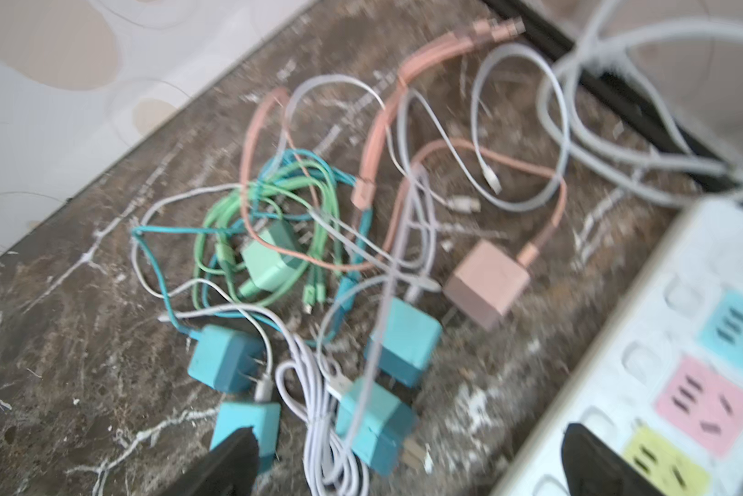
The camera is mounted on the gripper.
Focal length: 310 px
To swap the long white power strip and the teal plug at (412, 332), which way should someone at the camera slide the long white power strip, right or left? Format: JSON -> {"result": "left"}
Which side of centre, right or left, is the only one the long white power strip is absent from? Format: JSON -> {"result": "left"}
